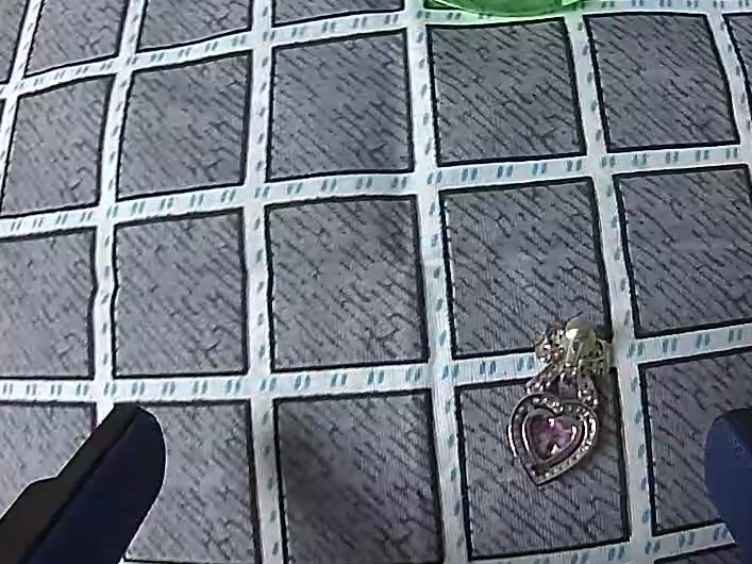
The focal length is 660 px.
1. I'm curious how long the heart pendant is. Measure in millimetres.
about 36 mm
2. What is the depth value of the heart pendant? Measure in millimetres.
about 130 mm
